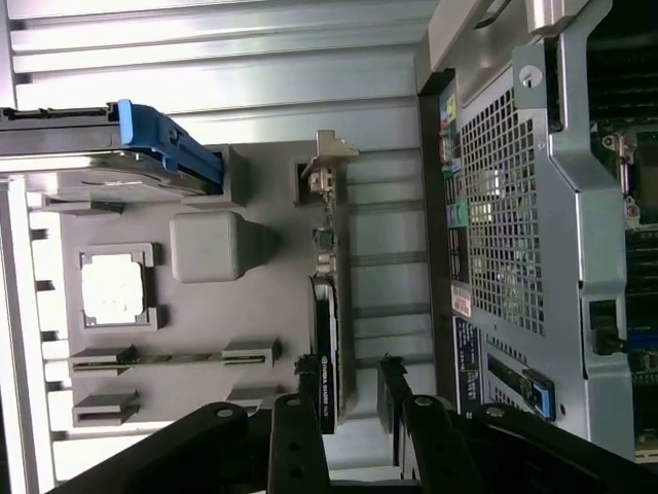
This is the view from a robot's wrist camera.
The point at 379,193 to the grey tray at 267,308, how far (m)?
0.121 m.
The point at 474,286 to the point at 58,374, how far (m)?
0.320 m.
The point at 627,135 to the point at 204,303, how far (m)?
0.333 m.
